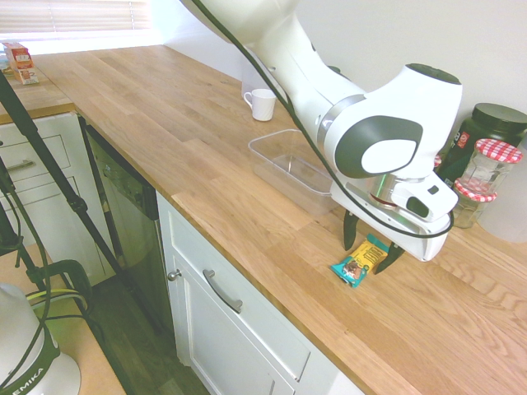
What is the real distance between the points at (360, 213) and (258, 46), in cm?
31.7
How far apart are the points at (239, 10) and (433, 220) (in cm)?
34.5
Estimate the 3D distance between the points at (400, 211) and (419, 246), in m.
0.060
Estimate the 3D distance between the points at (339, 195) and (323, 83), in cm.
21.0
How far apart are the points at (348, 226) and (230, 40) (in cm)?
40.4
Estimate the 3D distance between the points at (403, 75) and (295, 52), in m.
0.129
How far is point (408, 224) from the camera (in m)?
0.473
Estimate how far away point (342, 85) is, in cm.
40.9
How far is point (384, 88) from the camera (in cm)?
37.3
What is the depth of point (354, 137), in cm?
35.4
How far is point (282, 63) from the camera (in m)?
0.389
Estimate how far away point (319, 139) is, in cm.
40.0
